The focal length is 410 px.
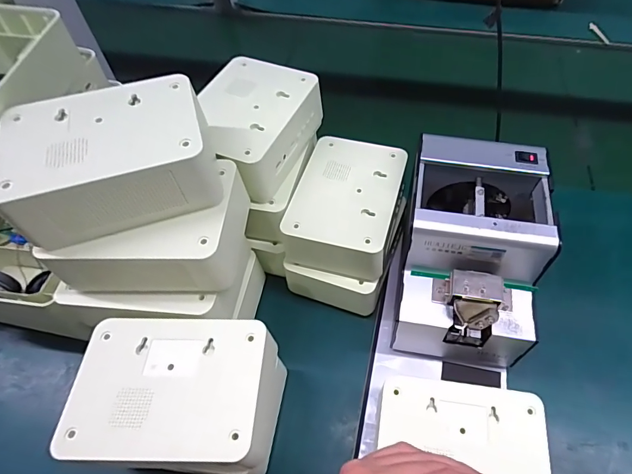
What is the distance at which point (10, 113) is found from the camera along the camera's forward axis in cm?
32.8

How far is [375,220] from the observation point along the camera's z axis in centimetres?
38.7

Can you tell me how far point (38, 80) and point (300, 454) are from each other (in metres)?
0.396

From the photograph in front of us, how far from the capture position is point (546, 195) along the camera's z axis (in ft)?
1.154

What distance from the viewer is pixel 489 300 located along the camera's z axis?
13.45 inches

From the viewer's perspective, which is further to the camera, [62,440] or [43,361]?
[43,361]

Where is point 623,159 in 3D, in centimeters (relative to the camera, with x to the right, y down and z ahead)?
(45.5, -11.5, 55.8)

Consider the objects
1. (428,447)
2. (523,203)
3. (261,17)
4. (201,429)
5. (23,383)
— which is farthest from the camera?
(261,17)

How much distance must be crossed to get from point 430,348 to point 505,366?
0.255 feet

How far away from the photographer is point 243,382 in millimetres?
311

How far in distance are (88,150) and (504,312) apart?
0.358m

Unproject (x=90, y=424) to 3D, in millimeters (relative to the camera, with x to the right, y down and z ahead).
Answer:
(-160, 134, 310)

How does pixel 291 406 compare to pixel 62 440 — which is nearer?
pixel 62 440

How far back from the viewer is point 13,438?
0.419 meters

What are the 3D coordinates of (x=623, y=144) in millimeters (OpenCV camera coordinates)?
(461, -139, 565)

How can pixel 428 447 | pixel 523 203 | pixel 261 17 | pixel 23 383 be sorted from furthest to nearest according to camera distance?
pixel 261 17, pixel 23 383, pixel 523 203, pixel 428 447

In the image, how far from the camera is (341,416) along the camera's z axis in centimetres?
39.3

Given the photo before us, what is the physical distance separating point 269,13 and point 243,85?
0.529 m

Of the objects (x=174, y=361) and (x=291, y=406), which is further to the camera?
(x=291, y=406)

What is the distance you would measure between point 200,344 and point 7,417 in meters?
0.242

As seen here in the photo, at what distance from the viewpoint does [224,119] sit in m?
0.394

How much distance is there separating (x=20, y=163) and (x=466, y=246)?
0.337 meters

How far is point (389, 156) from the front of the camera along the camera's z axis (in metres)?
0.431
